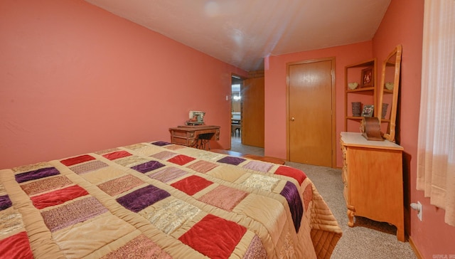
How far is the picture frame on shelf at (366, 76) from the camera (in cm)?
287.3
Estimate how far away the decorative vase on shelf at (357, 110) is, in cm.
294.9
